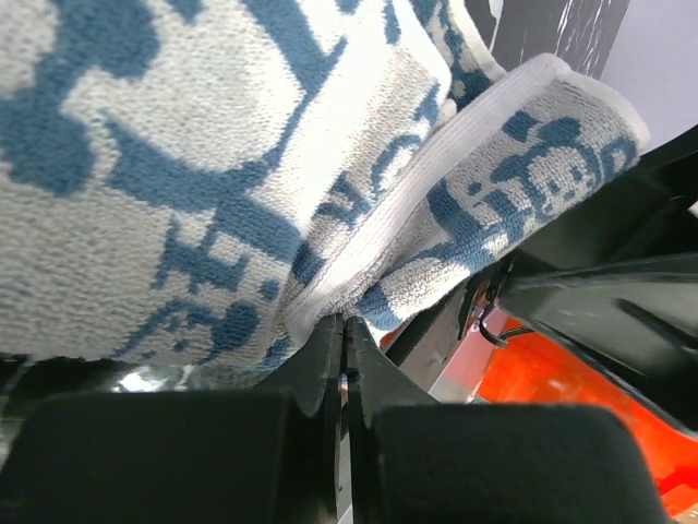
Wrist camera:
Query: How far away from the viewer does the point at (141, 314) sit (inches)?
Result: 3.3in
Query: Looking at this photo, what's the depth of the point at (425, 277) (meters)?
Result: 0.140m
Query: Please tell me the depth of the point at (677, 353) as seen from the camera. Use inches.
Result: 5.6in
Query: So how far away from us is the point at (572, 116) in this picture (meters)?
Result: 0.143m
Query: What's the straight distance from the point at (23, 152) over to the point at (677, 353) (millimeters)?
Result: 184mm
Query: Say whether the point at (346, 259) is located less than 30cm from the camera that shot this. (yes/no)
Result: yes
